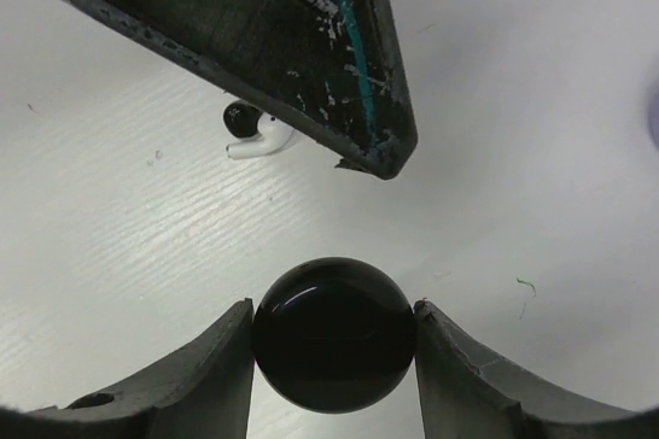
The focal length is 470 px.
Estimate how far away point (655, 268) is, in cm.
20.1
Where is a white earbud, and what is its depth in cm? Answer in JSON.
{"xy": [274, 135], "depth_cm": 20.8}
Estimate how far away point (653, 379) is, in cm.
20.1
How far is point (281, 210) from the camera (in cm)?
21.3
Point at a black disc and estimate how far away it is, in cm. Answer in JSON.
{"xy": [333, 337], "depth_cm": 13.2}
